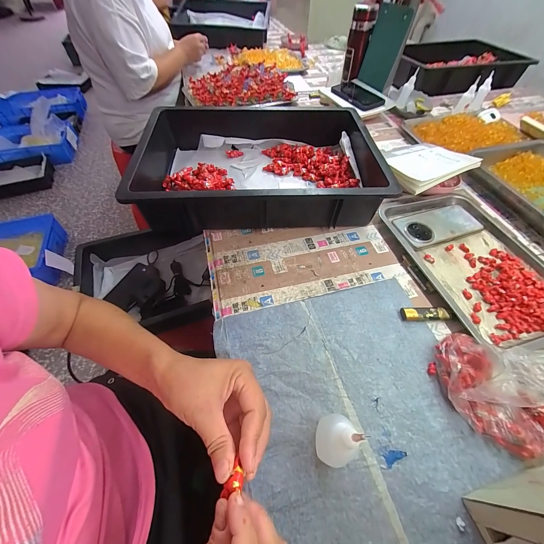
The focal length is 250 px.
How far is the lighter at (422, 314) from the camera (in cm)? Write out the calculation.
Endpoints: (400, 314), (450, 314)
Actual size ≈ 7.4 cm
Size in pixels = 450 - 400 = 50 px
Depth = focal length * actual size / size in pixels = 250 * 7.4 / 50 = 37.0 cm
